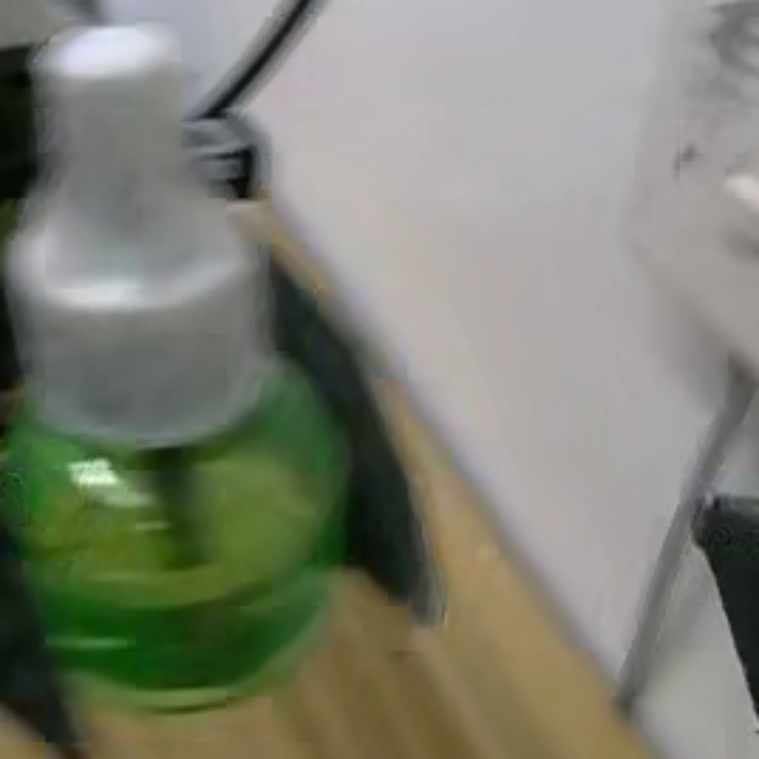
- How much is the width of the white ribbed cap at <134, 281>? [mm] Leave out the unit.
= 26
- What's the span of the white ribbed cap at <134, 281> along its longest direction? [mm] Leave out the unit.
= 45
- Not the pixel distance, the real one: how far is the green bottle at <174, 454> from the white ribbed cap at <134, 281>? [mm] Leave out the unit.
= 20
